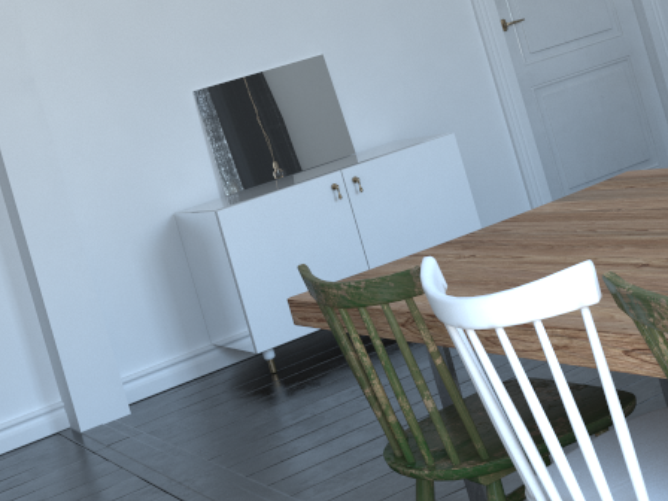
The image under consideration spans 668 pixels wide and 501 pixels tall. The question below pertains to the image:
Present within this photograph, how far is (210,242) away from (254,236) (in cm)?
22

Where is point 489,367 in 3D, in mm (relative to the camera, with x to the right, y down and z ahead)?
(235, 173, 2041)

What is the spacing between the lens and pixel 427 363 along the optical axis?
16.7 feet

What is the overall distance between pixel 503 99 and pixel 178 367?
215 cm

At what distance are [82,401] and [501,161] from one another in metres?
2.46

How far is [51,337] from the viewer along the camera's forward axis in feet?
18.3

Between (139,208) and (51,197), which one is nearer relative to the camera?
(51,197)

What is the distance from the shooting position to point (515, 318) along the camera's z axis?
6.34 feet

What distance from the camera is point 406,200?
5.85m

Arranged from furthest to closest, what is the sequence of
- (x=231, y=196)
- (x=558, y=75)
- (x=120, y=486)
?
(x=231, y=196) > (x=558, y=75) > (x=120, y=486)

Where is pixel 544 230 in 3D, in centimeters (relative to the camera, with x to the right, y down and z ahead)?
(47, -5, 296)

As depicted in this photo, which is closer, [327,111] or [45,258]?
[45,258]

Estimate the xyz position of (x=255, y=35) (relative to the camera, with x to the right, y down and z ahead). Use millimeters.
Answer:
(-370, -1014, 6133)

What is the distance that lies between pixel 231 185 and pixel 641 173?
2.99 meters

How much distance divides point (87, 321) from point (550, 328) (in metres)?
3.77

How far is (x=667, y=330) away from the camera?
1.68 m

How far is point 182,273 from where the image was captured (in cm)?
599

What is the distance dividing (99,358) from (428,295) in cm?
372

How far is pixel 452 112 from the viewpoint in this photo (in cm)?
660

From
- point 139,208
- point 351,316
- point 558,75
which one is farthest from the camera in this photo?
point 558,75

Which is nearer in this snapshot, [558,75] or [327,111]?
[327,111]

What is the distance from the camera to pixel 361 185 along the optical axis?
227 inches

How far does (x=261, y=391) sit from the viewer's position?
542 centimetres
